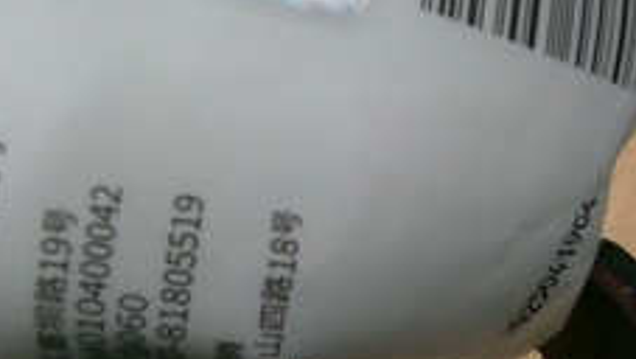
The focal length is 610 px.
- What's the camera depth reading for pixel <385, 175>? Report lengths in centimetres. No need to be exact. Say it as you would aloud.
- six centimetres
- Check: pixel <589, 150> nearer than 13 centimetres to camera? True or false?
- true
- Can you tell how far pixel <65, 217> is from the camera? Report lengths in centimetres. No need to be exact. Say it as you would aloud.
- six centimetres
